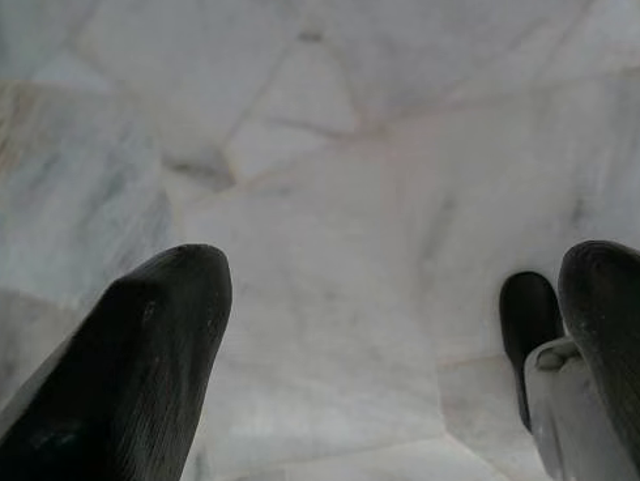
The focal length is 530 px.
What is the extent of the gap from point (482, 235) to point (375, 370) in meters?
0.219

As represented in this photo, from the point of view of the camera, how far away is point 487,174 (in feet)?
2.158

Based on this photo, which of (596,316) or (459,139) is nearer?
(596,316)

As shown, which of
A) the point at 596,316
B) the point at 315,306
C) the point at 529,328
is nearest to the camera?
the point at 596,316

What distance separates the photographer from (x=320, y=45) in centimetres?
73.2

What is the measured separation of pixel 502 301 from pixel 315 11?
473 mm

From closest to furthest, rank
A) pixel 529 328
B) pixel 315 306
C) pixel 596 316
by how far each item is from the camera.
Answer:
pixel 596 316, pixel 529 328, pixel 315 306

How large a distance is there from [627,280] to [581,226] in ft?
2.010

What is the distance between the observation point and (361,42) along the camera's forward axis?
2.345 feet

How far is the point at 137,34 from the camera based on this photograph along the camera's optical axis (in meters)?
0.841

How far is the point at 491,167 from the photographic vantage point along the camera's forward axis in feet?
2.155

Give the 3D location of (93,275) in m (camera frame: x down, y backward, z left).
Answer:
(0.052, -0.825, 0.342)

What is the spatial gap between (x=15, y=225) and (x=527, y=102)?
79.8cm

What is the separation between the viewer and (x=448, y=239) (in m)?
0.665

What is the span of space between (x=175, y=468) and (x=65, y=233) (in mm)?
856

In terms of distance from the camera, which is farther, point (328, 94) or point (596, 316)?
point (328, 94)

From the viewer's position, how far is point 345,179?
2.314 ft

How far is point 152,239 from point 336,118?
32.1cm

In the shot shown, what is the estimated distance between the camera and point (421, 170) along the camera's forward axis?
0.680 m

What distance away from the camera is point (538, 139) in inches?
25.40

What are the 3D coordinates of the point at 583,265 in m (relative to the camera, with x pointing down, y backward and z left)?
(0.005, -0.092, -0.047)

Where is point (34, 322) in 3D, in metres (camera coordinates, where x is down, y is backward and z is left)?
(0.127, -0.861, 0.446)

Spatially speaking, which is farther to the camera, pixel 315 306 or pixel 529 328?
pixel 315 306
